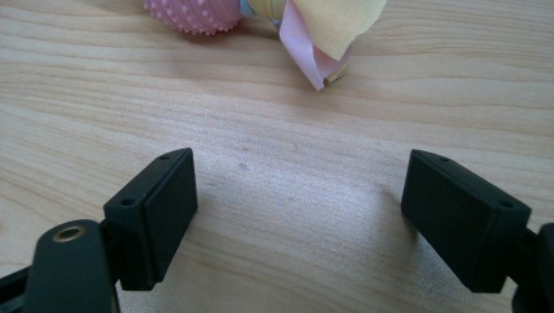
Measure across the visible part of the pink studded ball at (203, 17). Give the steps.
Physical span ≈ 3.7 cm
Opposite edges: (157, 17), (241, 17)
Span in pixels = 241 − 157 = 84 px
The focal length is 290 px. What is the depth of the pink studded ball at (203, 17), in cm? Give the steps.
Depth = focal length × physical span / span in pixels = 290 × 3.7 / 84 = 12.8 cm
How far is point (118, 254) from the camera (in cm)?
5.7
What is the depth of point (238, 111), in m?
0.121
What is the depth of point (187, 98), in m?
0.125
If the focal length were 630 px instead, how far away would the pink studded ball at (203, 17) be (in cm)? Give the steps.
Depth = focal length × physical span / span in pixels = 630 × 3.7 / 84 = 27.8 cm
